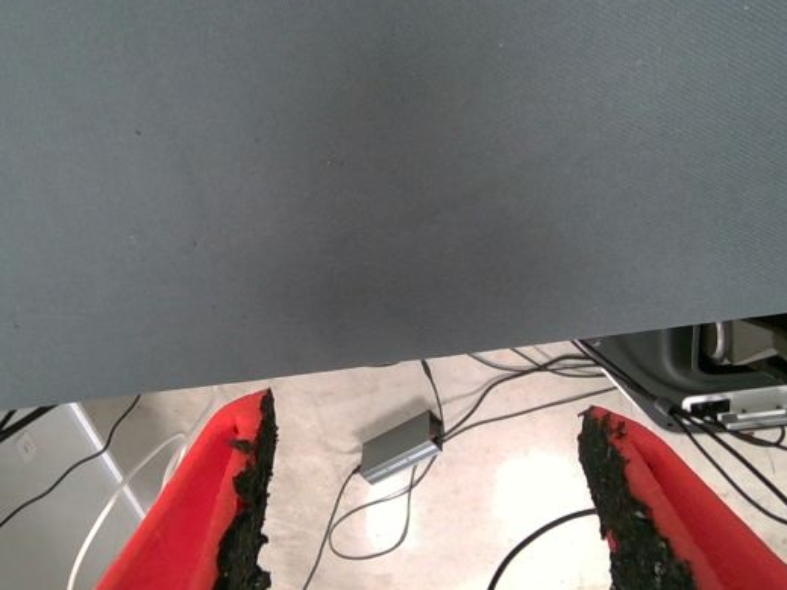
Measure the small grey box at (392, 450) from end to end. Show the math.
True span ≈ 22.9 cm
Endpoints: (362, 465), (441, 428)
Apparent span = √((441 − 362)² + (465 − 428)²) = 87 px
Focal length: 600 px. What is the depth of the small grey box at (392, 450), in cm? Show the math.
Depth = focal length × true span / apparent span = 600 × 22.9 / 87 = 157.9 cm
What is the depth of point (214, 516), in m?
0.071
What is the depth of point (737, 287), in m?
0.208
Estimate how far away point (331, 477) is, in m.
1.675
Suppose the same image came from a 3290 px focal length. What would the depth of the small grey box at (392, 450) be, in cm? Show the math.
Depth = focal length × true span / apparent span = 3290 × 22.9 / 87 = 866.0 cm
